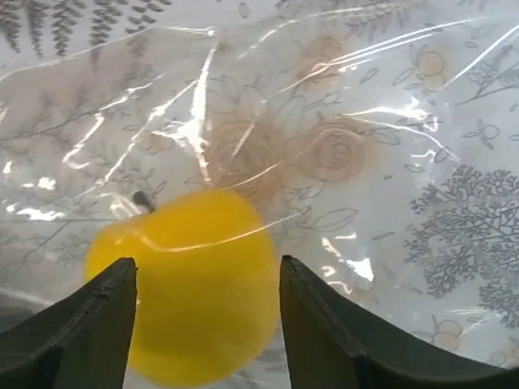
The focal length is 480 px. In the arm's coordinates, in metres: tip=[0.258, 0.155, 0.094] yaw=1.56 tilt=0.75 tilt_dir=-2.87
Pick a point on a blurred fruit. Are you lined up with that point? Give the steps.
Blurred fruit: pixel (188, 313)
Going straight down, the gripper lands at: (224, 250)
Offset right in the image ≈ -0.012 m
Offset up in the image ≈ -0.023 m
Image right, in the arm's axes = (cos(yaw), sin(yaw)) = (cos(1.56), sin(1.56)) = (0.011, 1.000)
Image up, in the arm's axes = (-sin(yaw), cos(yaw)) = (-1.000, 0.011)
Move = offset right × image right + offset up × image up = -0.012 × (0.011, 1.000) + (-0.023) × (-1.000, 0.011) = (0.023, -0.012) m
New position = tip + move = (0.258, 0.155) + (0.023, -0.012) = (0.281, 0.143) m
Length of the move = √(0.023² + (-0.012)²) = 0.026 m
Lined up (within 0.02 m)? 0.026 ≥ 0.02, so no
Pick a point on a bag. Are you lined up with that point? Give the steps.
Bag: pixel (371, 128)
Going straight down, the gripper lands at: (224, 250)
Offset right in the image ≈ 0.051 m
Offset up in the image ≈ 0.044 m
Image right, in the arm's axes = (cos(yaw), sin(yaw)) = (cos(1.56), sin(1.56)) = (0.011, 1.000)
Image up, in the arm's axes = (-sin(yaw), cos(yaw)) = (-1.000, 0.011)
Move = offset right × image right + offset up × image up = 0.051 × (0.011, 1.000) + 0.044 × (-1.000, 0.011) = (-0.043, 0.051) m
New position = tip + move = (0.258, 0.155) + (-0.043, 0.051) = (0.215, 0.206) m
Length of the move = √((-0.043)² + 0.051²) = 0.067 m
Lined up (within 0.02 m)? 0.067 ≥ 0.02, so no
